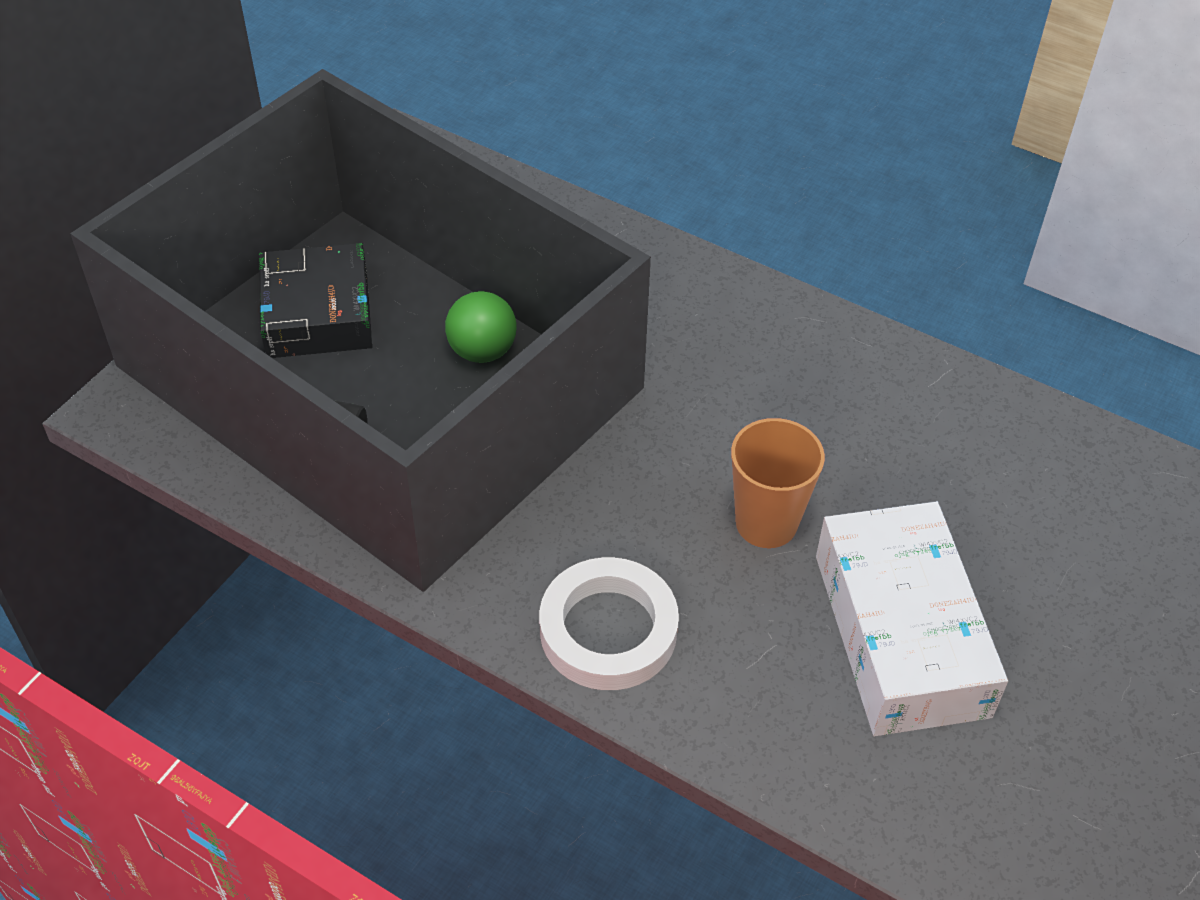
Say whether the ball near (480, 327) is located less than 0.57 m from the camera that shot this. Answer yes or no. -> No.
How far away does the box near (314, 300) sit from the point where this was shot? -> Roughly 1.45 m.
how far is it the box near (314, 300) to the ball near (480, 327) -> I get 0.17 m.
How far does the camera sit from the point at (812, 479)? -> Roughly 1.25 m.
